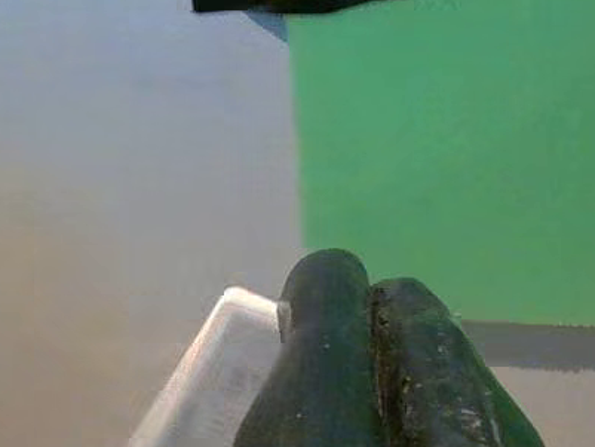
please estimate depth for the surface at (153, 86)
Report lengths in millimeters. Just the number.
334

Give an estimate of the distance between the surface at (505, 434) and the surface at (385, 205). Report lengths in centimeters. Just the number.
27

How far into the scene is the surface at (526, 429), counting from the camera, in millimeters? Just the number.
60

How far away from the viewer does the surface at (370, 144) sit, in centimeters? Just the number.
32

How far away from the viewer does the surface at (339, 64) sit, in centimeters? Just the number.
30

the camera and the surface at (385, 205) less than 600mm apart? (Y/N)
Y.

